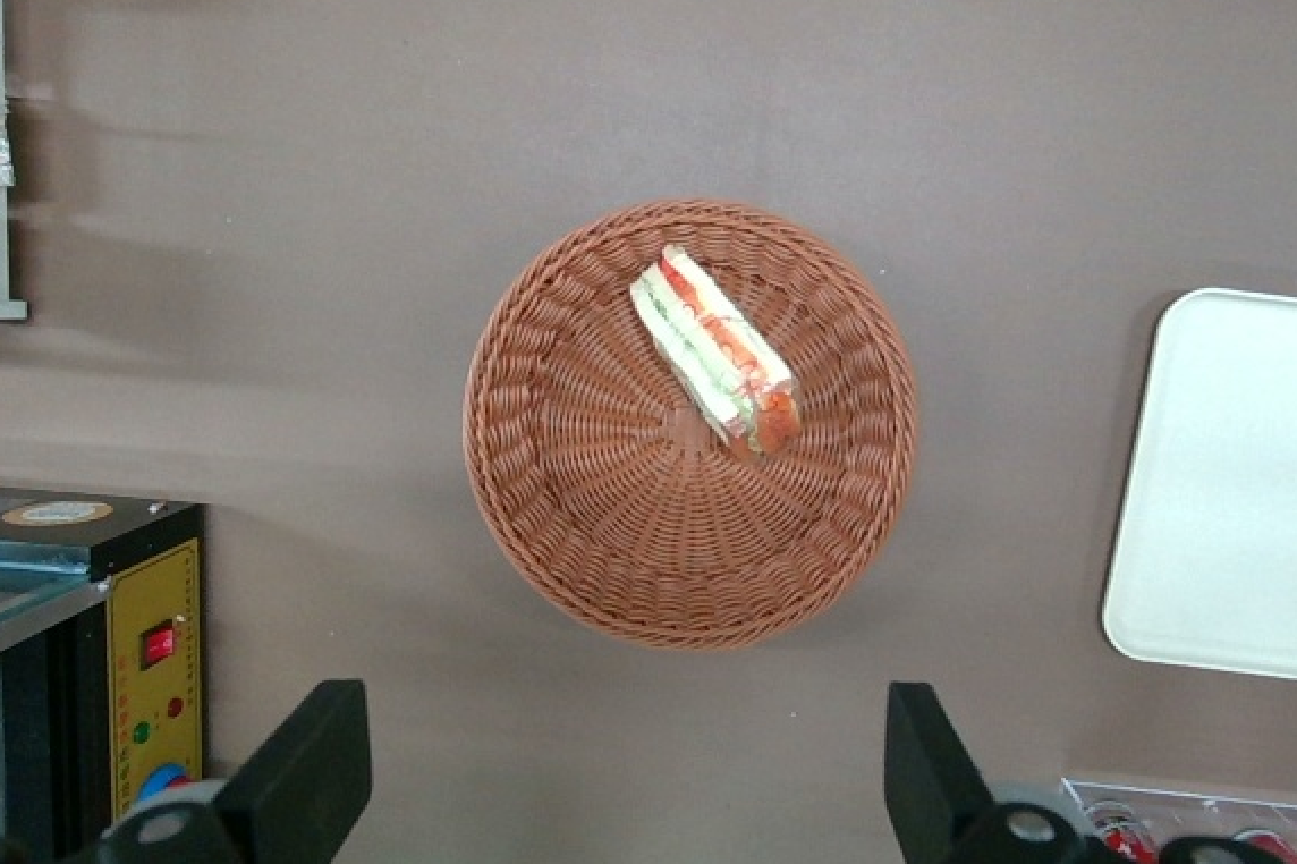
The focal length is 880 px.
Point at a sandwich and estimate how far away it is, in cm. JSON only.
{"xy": [715, 348], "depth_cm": 52.1}
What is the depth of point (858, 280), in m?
0.556
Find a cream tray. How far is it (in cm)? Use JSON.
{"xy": [1273, 495], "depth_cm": 61.2}
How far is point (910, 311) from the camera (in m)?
0.608
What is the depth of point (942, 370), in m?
0.613
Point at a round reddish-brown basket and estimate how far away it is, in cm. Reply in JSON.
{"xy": [583, 515], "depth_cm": 61.5}
